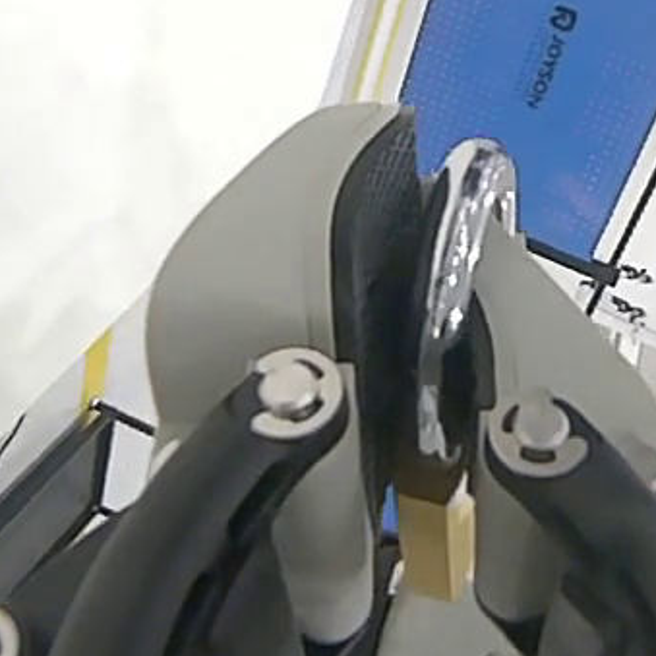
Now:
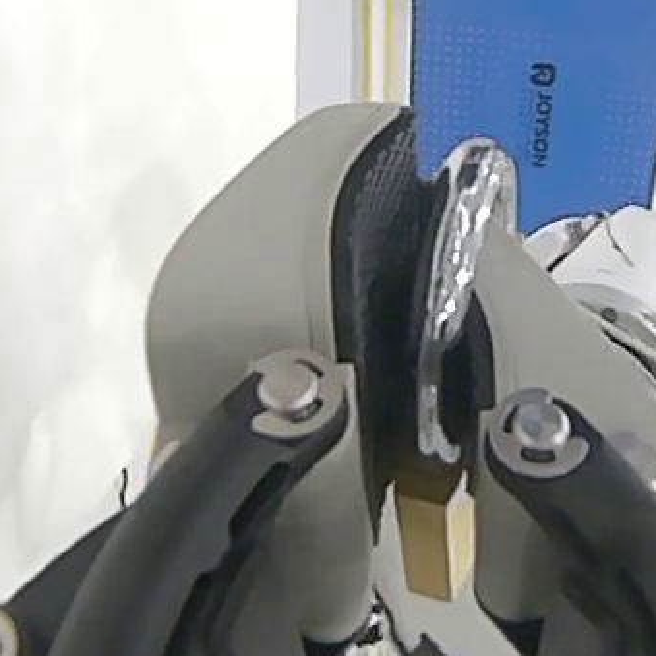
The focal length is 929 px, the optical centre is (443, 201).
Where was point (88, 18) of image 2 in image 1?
out of view
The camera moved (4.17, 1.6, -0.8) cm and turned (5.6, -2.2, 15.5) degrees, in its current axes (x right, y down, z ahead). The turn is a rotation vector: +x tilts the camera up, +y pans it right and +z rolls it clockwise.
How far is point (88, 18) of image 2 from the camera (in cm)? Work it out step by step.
Same point in image 1: out of view, so can't triangulate
Depth ~ 37.3 cm
